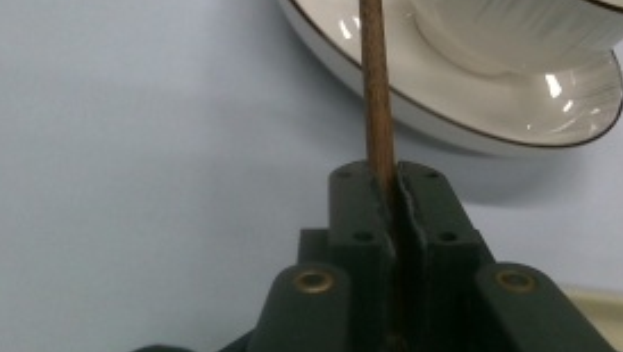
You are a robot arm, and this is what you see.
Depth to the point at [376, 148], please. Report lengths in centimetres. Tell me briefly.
From the lens, the point at [376, 148] is about 11.9 cm away.
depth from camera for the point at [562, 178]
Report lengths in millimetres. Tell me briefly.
The point at [562, 178] lies at roughly 219 mm from the camera.
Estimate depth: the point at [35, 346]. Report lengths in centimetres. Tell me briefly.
The z-distance from the camera to the point at [35, 346] is 12.0 cm.
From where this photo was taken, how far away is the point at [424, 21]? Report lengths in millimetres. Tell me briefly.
Measured from the camera, the point at [424, 21] is 220 mm away.
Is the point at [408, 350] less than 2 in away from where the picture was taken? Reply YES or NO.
NO
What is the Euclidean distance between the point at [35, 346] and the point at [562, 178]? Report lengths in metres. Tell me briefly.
The point at [562, 178] lies at a distance from the point at [35, 346] of about 0.209 m.
